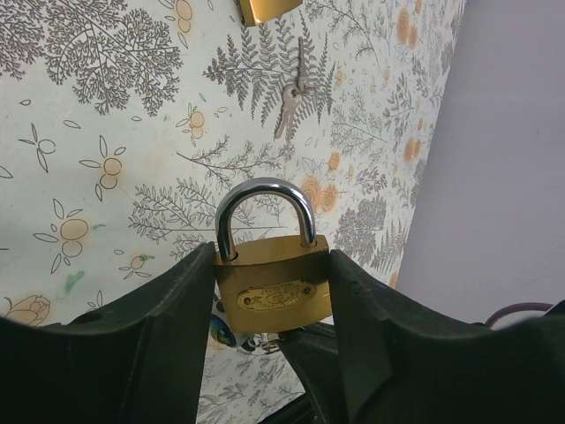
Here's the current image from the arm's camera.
22 cm — is the brass padlock seen at (x=274, y=287) closer than that to the camera? True or false?
=> True
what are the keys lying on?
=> a patterned tablecloth
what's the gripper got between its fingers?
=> it's holding a gold-colored padlock with a silver shackle.
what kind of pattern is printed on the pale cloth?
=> ferns, leafy sprigs and berries
Of point (x=48, y=146) and point (x=482, y=206), which sits deeper in the scene?
=> Looks like point (x=482, y=206).
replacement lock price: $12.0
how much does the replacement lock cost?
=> $12.0
